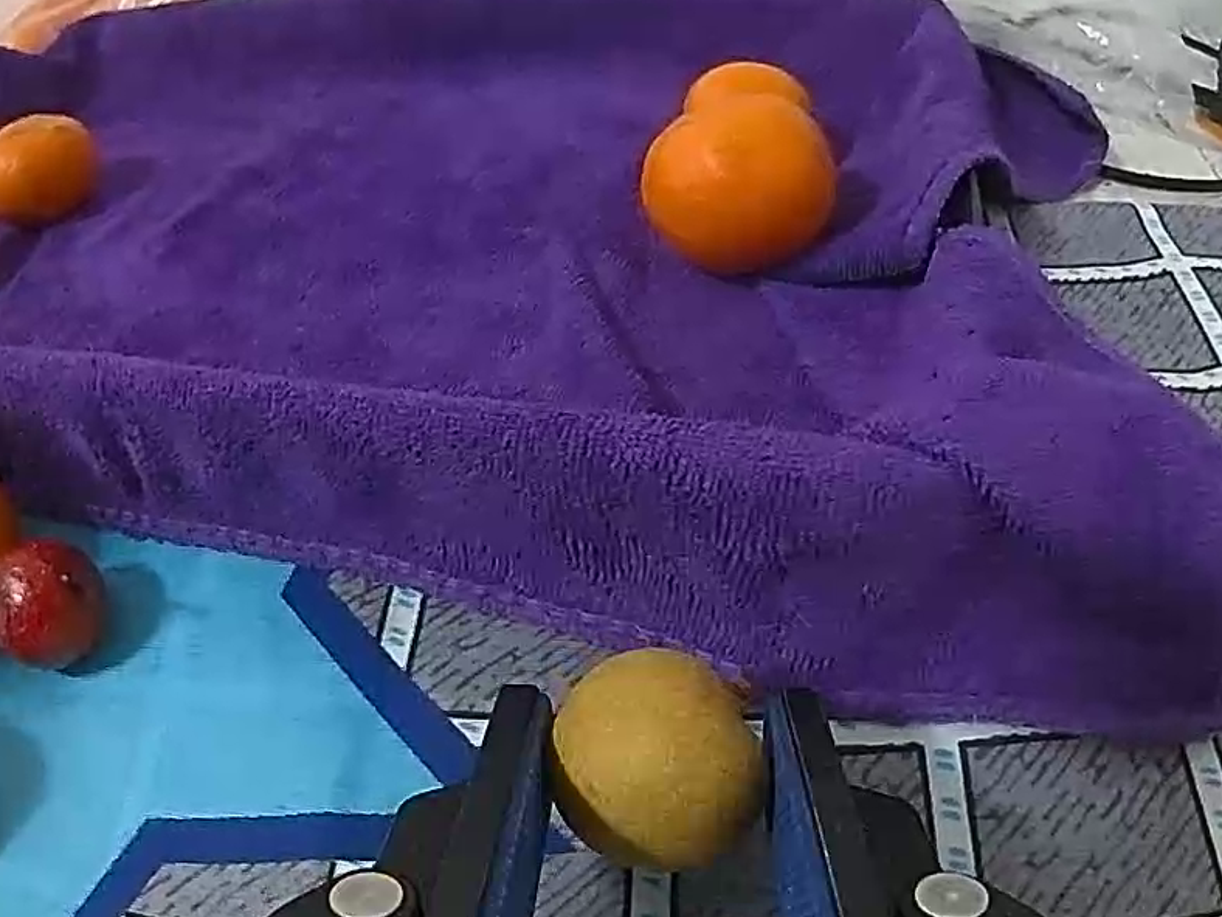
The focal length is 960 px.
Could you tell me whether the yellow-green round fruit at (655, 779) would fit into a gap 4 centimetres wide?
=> yes
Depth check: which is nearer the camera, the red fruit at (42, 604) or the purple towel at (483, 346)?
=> red fruit
